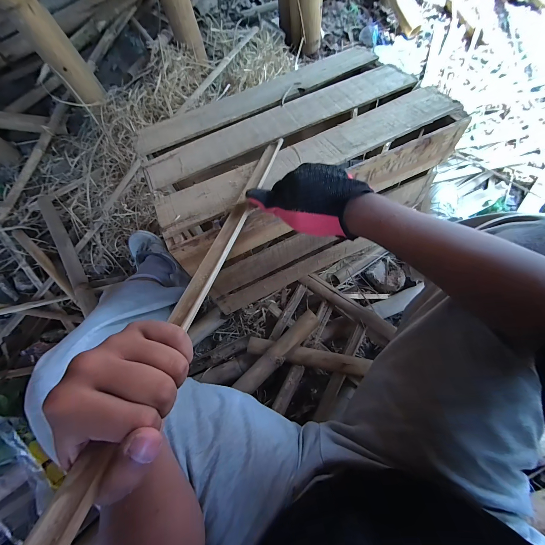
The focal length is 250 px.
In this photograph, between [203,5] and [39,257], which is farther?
[203,5]

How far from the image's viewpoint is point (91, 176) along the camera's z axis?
0.906 meters

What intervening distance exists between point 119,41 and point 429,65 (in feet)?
4.852

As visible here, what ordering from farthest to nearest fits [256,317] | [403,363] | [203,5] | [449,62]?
[203,5] > [449,62] > [256,317] > [403,363]

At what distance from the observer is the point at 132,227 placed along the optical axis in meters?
0.887

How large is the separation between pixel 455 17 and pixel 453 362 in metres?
1.683

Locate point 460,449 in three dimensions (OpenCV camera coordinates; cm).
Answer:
(22.9, 21.6, 30.2)

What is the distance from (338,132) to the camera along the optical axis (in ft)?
1.545

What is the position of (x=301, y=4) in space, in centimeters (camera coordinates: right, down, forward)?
(11.8, -108.9, 100.4)

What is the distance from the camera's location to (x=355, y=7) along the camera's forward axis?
1.217 metres

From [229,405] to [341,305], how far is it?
397mm

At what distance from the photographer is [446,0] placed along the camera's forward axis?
3.926 feet

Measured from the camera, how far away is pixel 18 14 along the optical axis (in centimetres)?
67.4

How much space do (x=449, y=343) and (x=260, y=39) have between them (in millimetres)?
1297

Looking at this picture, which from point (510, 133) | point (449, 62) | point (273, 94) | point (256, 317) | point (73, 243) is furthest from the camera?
point (449, 62)

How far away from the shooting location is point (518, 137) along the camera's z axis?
3.072 ft

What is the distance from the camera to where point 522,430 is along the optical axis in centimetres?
28.6

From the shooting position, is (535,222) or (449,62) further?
(449,62)

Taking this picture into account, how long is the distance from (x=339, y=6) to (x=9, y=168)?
1.708 metres

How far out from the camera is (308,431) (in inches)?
17.45

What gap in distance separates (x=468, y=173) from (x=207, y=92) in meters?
0.990

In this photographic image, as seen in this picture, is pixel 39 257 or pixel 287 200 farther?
pixel 39 257

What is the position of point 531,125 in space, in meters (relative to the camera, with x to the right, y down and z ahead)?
(1.003, -0.570, 0.958)
